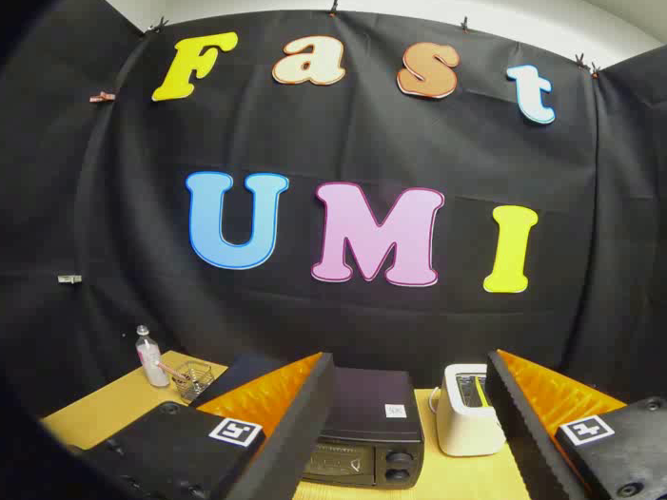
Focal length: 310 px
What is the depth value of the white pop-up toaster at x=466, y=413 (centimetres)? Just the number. 40.5
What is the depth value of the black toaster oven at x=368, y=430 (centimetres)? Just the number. 35.0
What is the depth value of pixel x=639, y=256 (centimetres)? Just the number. 62.1
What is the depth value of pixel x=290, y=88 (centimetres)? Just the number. 85.0
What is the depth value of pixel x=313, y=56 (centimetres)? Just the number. 83.5
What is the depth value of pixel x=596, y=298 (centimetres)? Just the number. 75.3
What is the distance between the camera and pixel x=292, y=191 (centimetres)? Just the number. 86.9
